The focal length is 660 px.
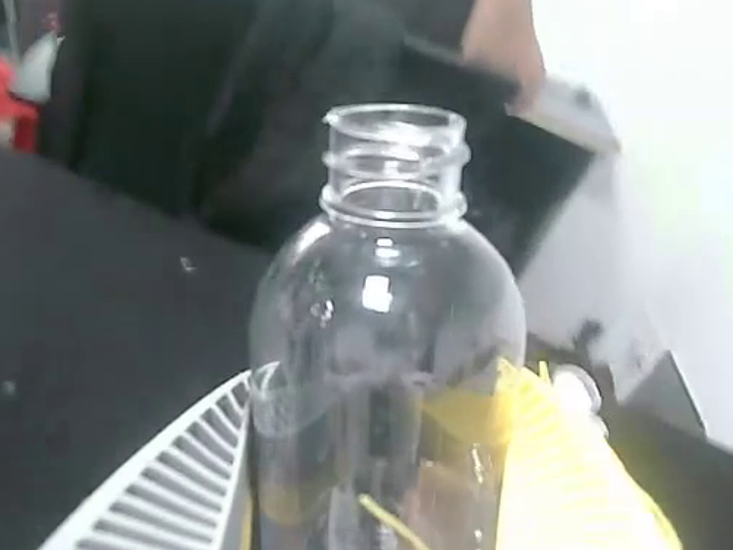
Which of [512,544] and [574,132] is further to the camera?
[574,132]

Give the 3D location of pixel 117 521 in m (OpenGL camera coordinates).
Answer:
(-0.032, -0.032, -0.088)

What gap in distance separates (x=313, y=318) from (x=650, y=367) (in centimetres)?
164.1

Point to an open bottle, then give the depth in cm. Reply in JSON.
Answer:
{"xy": [382, 294], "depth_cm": 9.2}

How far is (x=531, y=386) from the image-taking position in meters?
0.11

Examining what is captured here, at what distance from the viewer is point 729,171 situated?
1485 millimetres

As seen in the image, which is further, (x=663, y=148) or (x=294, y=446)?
(x=663, y=148)

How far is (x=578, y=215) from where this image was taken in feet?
6.16

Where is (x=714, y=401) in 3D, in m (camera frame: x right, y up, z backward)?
(0.689, -0.250, -1.311)

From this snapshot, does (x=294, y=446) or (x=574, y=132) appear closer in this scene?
(x=294, y=446)

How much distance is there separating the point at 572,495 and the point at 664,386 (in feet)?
5.11

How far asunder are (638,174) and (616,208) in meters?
0.10

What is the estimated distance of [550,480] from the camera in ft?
0.32

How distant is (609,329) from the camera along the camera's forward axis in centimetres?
176.2

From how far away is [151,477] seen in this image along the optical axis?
95 millimetres

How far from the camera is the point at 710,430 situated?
1295 mm

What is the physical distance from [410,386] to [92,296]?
0.38 m

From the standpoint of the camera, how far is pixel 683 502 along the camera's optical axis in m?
0.46
